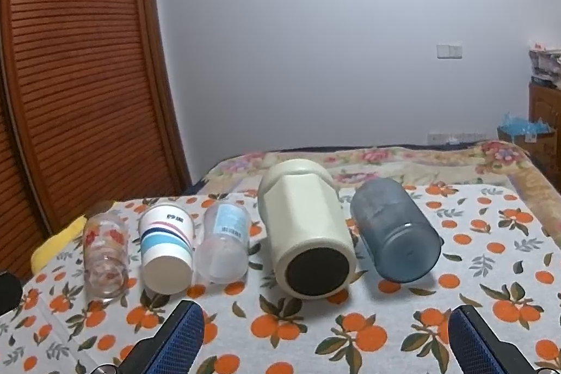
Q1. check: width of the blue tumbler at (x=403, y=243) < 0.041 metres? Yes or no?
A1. no

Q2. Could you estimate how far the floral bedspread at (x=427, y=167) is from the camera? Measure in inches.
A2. 49.2 inches

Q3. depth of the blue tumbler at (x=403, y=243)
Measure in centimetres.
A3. 27.5 centimetres

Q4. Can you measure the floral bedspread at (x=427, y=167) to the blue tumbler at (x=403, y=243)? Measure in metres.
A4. 1.046 metres

